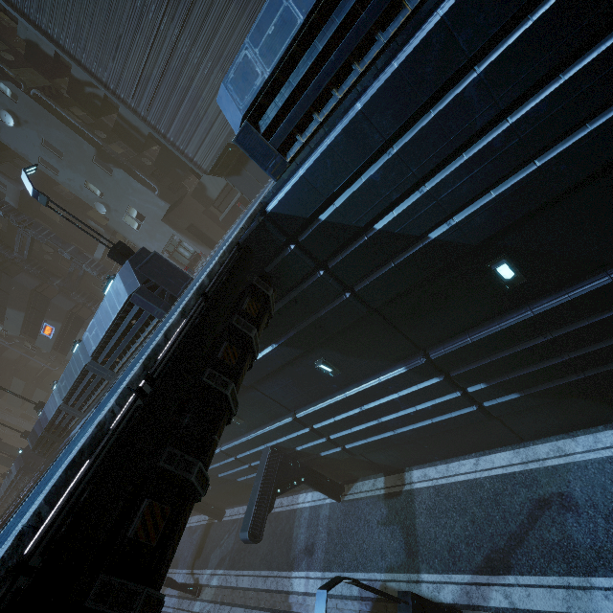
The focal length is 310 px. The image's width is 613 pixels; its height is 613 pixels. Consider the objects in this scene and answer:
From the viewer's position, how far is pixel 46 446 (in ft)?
71.8

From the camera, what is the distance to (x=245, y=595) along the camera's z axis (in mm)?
16453

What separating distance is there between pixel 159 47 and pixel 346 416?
60.5ft

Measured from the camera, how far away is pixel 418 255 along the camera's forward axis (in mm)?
6691

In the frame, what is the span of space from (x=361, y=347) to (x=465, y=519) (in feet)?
25.3

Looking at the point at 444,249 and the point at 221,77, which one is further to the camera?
the point at 221,77

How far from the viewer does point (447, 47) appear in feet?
14.6

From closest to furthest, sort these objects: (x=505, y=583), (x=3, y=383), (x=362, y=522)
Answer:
(x=505, y=583), (x=362, y=522), (x=3, y=383)

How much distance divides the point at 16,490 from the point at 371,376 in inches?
1818

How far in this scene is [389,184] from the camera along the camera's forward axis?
5840 millimetres

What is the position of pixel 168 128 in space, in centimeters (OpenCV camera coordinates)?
(-749, -962, 1659)

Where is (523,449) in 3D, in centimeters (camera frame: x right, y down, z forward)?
(769, 507, 1086)

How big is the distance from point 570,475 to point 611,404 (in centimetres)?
255

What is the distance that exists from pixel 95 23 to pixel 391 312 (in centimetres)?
1881

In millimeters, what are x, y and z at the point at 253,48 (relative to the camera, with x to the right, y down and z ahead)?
(-969, -4704, 5586)

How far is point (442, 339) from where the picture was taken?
332 inches

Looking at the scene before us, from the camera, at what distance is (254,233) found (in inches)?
277

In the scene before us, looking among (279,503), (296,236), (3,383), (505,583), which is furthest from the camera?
(3,383)

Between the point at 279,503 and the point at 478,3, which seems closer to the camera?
the point at 478,3

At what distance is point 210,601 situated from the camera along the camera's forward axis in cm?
1831

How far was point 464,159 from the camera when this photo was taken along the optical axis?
17.6 ft

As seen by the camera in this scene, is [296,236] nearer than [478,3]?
No

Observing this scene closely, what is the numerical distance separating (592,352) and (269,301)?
8.05m
